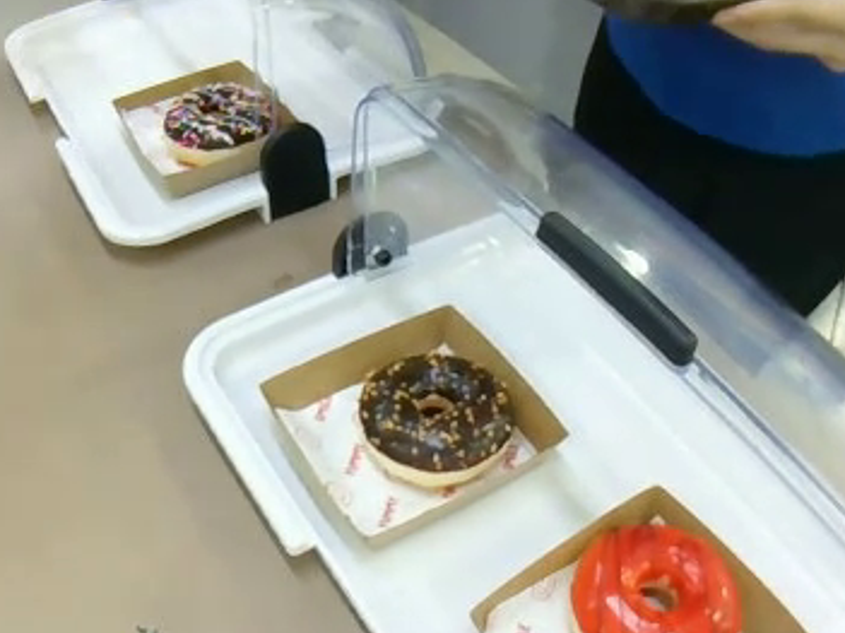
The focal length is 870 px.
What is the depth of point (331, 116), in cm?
75.6
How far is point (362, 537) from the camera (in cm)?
47.4
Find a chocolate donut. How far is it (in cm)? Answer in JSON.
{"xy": [434, 415], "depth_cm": 51.2}
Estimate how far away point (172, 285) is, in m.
0.628
